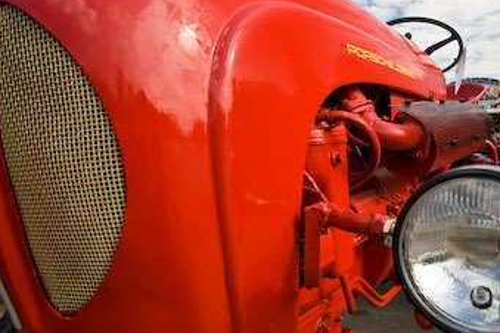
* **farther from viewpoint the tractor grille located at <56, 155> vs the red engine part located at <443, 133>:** the red engine part
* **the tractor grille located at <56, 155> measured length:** 30.7 centimetres
